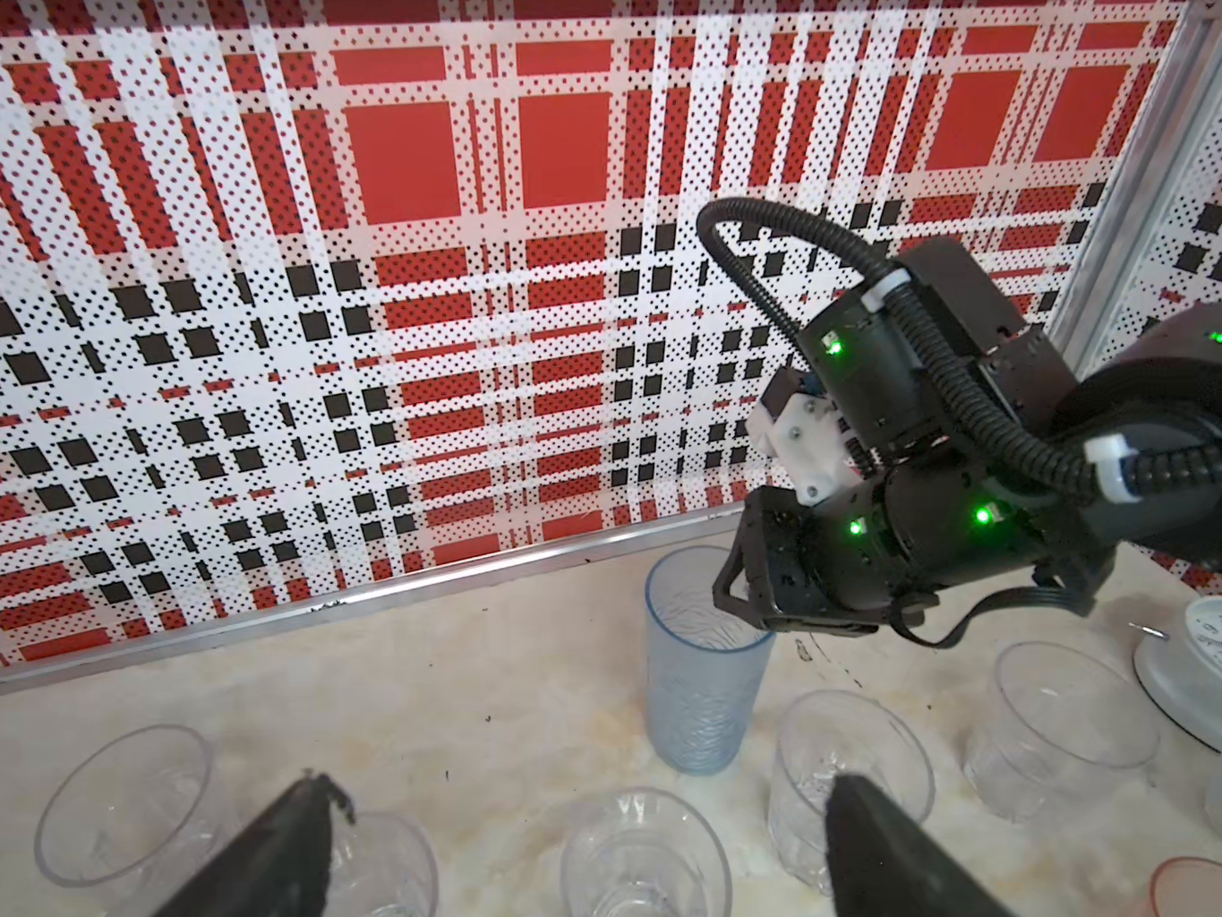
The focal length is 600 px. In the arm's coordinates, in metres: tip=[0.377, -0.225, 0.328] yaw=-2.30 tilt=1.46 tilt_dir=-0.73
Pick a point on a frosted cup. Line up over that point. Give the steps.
Frosted cup: pixel (700, 714)
Going straight down, the gripper lands: below the image
Error right in the image ≈ 0.076 m
Error up in the image ≈ 0.188 m
Image right, in the arm's axes = (cos(yaw), sin(yaw)) = (cos(-2.30), sin(-2.30)) = (-0.666, -0.746)
Image up, in the arm's axes = (-sin(yaw), cos(yaw)) = (0.746, -0.666)
Move = error right * image right + error up * image up = 0.076 * (-0.666, -0.746) + 0.188 * (0.746, -0.666) = (0.090, -0.182) m
Goal = tip + move = (0.377, -0.225) + (0.090, -0.182) = (0.467, -0.407) m
Length of the move = sqrt(0.090^2 + (-0.182)^2) = 0.203 m
Lined up before the move (within 0.02 m)? 0.203 >= 0.02, so no
